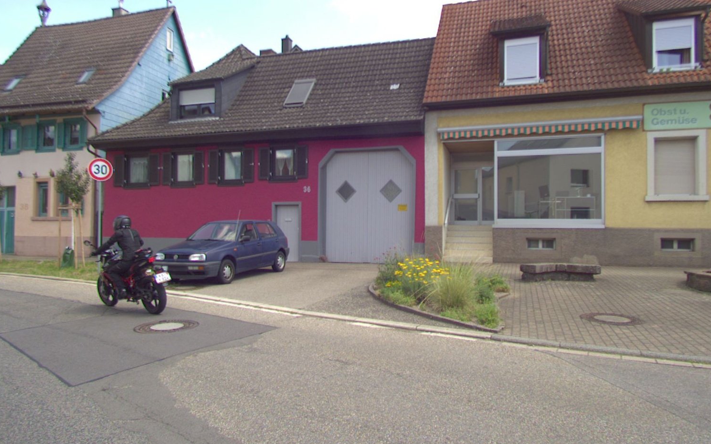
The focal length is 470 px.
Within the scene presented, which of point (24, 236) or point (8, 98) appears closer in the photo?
point (24, 236)

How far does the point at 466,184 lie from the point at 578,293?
10058mm

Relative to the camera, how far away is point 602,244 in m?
13.1

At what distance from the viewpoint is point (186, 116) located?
18665 millimetres

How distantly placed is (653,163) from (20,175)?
23482 mm

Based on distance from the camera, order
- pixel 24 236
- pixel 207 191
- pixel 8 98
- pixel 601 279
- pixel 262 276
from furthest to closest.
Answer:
pixel 8 98, pixel 24 236, pixel 207 191, pixel 262 276, pixel 601 279

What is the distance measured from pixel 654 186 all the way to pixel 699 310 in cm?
683

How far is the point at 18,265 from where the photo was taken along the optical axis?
52.3 ft

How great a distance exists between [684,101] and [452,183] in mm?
6898

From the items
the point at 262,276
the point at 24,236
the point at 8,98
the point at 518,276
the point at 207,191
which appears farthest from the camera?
the point at 8,98

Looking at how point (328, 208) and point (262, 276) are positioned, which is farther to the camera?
point (328, 208)

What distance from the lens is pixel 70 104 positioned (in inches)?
748

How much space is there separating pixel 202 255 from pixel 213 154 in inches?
305

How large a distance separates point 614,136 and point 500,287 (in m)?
7.77

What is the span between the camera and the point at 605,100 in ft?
43.4

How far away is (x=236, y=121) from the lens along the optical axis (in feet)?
54.9

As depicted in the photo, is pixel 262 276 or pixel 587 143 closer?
pixel 262 276

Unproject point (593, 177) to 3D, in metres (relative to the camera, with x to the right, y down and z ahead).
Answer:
(8.49, -1.56, 17.05)

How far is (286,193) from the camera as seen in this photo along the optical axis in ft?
53.4

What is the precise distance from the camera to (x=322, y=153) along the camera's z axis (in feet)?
52.1

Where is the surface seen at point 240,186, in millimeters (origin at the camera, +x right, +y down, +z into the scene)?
(-4104, -1246, 16766)

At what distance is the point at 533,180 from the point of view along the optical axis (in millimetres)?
17655

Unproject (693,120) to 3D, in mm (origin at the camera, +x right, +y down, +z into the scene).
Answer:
(8865, -2587, 12568)
